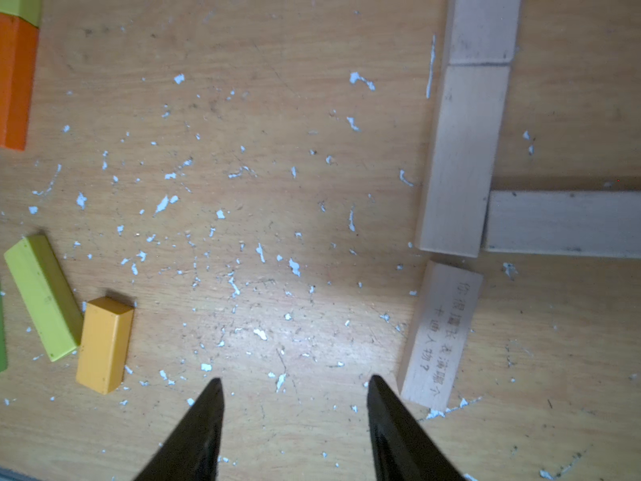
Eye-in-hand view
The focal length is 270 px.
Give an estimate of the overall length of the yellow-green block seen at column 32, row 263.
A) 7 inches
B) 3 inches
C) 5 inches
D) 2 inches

B

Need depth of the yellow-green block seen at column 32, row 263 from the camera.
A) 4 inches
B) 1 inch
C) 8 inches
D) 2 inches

C

